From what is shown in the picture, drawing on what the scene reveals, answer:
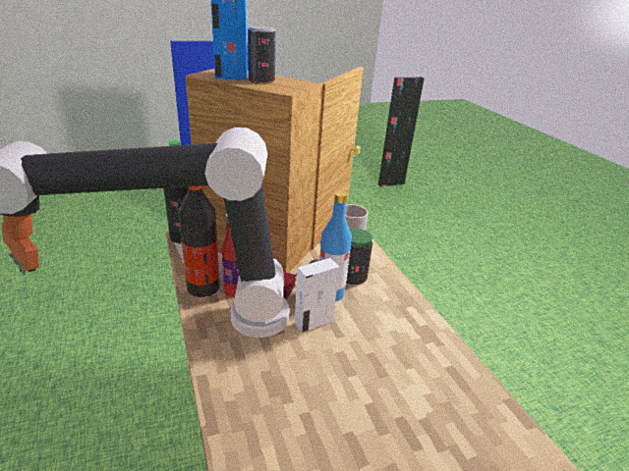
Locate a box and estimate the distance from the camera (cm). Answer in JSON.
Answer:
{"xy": [315, 294], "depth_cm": 101.8}

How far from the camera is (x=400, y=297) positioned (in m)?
1.198

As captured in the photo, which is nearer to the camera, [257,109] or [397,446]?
[397,446]

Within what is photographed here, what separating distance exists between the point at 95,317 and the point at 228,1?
1818 mm

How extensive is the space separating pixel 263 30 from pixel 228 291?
643mm

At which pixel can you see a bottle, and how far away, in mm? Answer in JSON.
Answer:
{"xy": [200, 243], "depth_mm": 1062}

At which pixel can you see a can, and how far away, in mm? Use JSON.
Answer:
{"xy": [261, 54], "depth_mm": 1028}

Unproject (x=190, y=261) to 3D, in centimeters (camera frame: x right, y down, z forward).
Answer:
(-30.9, 6.5, 109.1)

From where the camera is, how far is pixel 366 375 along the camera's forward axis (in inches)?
37.83

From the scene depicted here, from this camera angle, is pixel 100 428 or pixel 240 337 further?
pixel 100 428

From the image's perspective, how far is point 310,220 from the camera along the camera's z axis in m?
1.295

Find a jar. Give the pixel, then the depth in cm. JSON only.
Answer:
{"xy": [359, 256], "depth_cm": 117.7}

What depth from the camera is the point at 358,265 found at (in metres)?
1.193

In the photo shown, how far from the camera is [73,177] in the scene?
849 millimetres

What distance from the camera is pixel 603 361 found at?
2203mm

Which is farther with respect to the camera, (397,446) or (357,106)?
(357,106)

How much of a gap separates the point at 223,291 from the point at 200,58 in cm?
183.0

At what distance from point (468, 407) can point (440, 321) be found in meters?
0.259

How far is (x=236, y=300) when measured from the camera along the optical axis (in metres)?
0.987

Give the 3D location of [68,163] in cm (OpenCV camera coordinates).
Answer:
(-47.5, -13.9, 84.8)

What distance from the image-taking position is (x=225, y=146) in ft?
2.653
